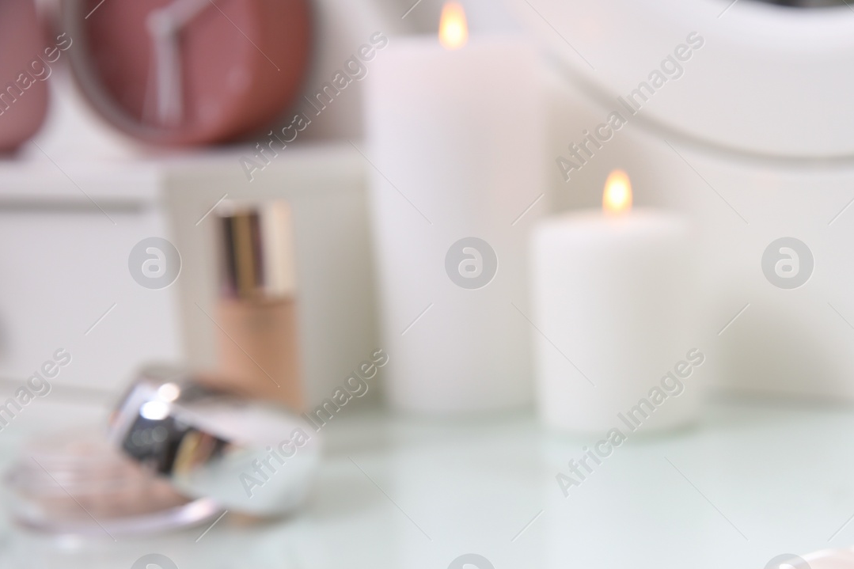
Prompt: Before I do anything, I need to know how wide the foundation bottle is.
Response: 3.0 cm

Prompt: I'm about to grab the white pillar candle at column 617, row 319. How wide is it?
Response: 6.1 cm

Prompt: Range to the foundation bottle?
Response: 75.0 cm

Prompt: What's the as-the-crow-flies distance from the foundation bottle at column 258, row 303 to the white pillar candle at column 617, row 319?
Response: 14.3 cm

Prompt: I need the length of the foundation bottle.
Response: 7.5 cm

